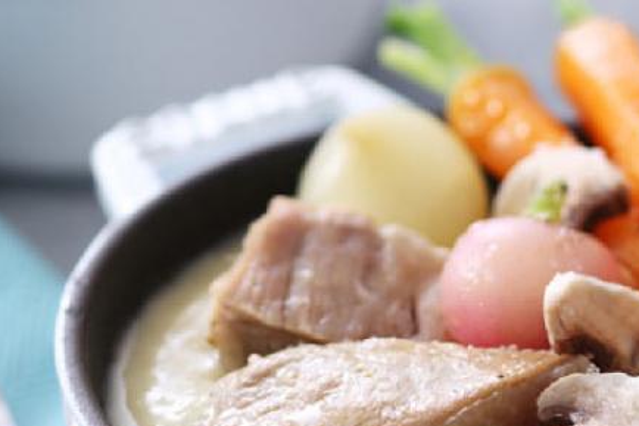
From the camera, how far is the veal meat chunk @ (383,413)? Round it. 34 centimeters
Let me know the depth of the sliced mushroom @ (607,420). Round it. 33 centimeters
I'd like to know which is nearer the camera: the spot at pixel (401,282) or the spot at pixel (30,403). the spot at pixel (401,282)
Let me know the depth of the spot at pixel (321,177). Round it. 40 centimeters
Quick one: depth of the spot at pixel (607,198)? Round it. 38 centimeters
How far is the veal meat chunk @ (383,413) away from the sliced mushroom @ (607,420)? Round it. 3 centimeters
Q: distance between the spot at pixel (607,198) and the spot at pixel (401,282)? Round it. 3 centimeters
